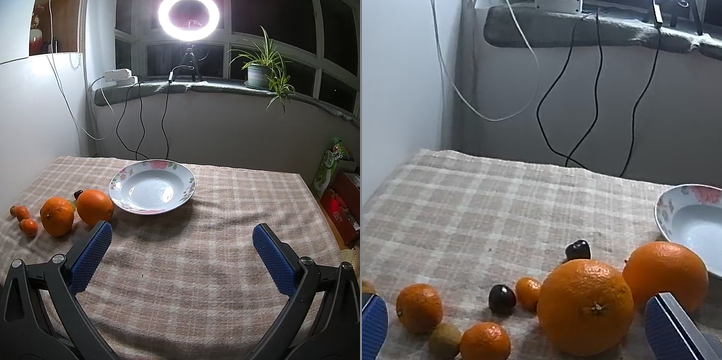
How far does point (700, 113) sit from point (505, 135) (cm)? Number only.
43.0

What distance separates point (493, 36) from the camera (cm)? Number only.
67.8

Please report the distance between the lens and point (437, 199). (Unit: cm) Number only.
41.9

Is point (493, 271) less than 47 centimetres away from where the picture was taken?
Yes

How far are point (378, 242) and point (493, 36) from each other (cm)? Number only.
49.4

